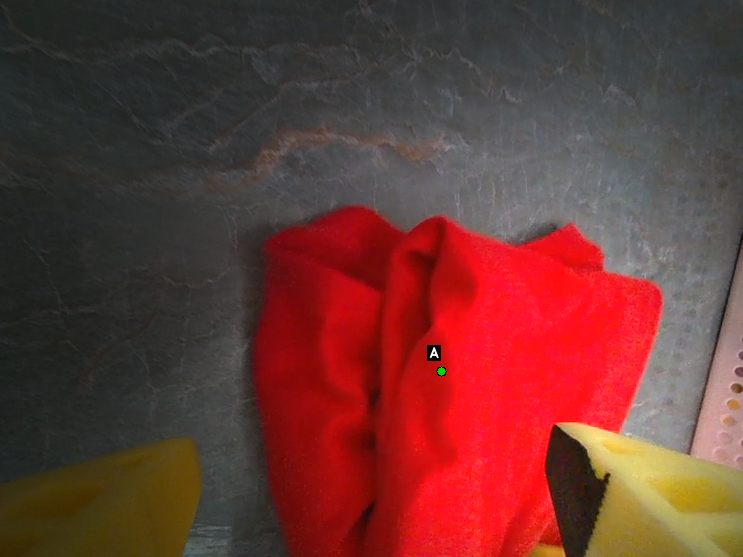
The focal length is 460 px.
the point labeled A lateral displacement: 0.9 in to the right
